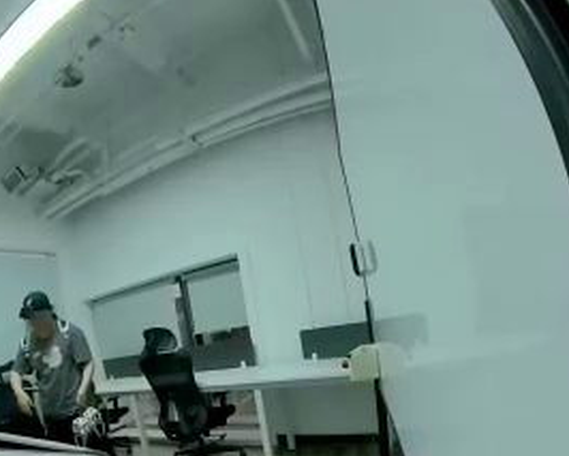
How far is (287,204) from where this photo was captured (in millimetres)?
2903

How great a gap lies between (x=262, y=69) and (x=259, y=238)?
1.738 metres

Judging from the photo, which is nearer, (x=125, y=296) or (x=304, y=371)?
(x=304, y=371)

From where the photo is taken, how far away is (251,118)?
2.890 meters

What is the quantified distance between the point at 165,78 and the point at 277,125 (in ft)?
3.927

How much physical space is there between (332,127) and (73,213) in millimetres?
3212

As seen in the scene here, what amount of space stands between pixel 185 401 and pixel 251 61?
315.1 centimetres

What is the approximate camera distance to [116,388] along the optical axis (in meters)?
2.401

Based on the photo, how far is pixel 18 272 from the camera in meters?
2.798

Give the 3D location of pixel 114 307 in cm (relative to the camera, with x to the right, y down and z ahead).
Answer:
(-195.5, 81.2, 334.5)

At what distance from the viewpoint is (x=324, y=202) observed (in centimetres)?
281.2

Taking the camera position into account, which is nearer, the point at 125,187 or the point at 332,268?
the point at 332,268

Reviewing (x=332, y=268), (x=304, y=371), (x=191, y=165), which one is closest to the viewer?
(x=304, y=371)

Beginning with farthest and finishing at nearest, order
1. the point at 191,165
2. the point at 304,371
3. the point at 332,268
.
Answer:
the point at 191,165, the point at 332,268, the point at 304,371

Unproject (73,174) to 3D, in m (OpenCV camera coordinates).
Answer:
(-2.212, -0.723, 3.227)

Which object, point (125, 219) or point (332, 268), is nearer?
point (332, 268)

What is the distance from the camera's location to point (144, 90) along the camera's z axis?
3.231 metres

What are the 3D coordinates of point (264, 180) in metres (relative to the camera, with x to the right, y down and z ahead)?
(-0.176, -0.421, 3.024)

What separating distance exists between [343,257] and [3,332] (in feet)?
10.781

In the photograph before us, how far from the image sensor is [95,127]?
339.8 cm

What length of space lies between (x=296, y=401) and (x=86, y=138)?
3308 millimetres

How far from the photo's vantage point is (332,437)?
2.270 meters

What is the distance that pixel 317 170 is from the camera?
2898 millimetres
